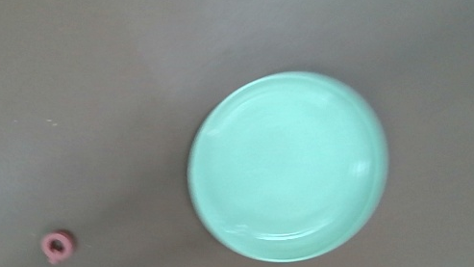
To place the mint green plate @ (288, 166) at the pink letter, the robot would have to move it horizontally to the left in the image.
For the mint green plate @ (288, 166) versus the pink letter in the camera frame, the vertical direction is up.
